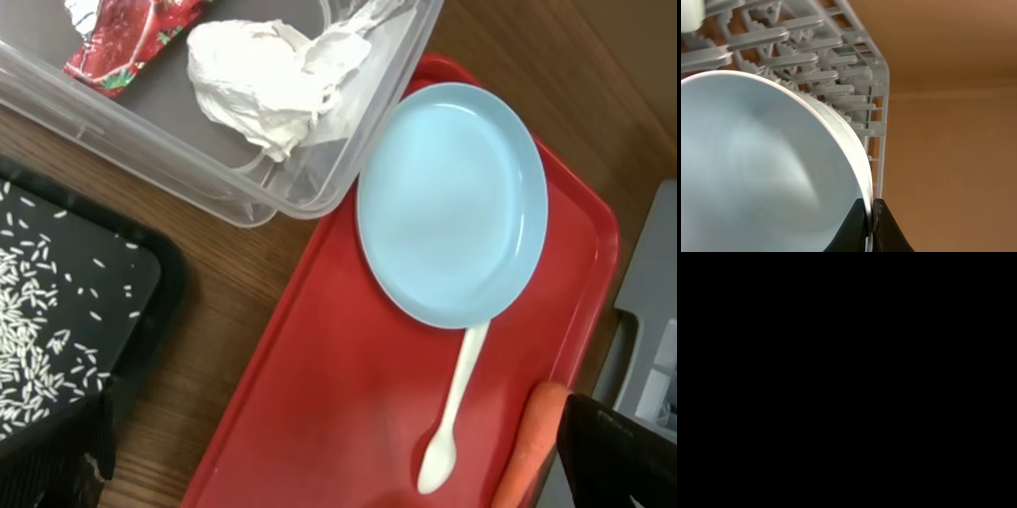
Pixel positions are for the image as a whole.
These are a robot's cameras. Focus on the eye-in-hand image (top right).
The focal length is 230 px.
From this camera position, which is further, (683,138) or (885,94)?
(885,94)

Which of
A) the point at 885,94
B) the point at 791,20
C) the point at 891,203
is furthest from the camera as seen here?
the point at 891,203

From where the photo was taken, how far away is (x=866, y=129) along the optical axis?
507 millimetres

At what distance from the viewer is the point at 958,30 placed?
406 mm

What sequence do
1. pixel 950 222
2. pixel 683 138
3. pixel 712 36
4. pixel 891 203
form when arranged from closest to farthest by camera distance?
pixel 683 138 < pixel 712 36 < pixel 950 222 < pixel 891 203

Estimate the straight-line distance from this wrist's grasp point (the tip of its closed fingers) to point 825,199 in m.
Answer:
0.053

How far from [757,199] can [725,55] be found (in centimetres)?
11.0

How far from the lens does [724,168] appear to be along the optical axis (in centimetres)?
14.1

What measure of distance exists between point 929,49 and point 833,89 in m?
0.239

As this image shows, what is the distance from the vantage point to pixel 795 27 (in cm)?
30.5

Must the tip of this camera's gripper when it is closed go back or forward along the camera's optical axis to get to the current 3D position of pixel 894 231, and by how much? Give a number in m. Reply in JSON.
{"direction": "back", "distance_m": 0.031}

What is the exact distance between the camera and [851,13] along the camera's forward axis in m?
0.357

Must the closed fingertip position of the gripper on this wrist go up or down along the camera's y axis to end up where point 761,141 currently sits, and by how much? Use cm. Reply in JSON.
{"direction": "up", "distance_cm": 2.6}

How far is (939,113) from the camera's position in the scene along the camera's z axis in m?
0.653

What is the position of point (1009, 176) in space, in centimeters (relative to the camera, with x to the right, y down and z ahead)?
(41.0, 12.8, 54.3)

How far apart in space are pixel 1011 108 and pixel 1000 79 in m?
0.083

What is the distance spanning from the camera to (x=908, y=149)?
67.1 cm

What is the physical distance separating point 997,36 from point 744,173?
1.562ft

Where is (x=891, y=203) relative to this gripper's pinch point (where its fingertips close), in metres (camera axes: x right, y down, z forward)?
(0.119, 0.192, 0.562)

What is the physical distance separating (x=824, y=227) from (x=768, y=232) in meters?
0.036

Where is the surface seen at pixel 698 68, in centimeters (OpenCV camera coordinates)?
(-12.4, -4.8, 19.8)

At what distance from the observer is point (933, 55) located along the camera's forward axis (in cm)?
49.3

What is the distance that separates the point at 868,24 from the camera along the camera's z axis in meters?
0.416

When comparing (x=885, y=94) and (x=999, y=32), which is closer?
(x=999, y=32)

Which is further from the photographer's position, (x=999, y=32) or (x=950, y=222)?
(x=950, y=222)

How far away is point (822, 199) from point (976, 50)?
473 mm

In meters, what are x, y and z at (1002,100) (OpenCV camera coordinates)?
(0.421, -0.068, 0.584)
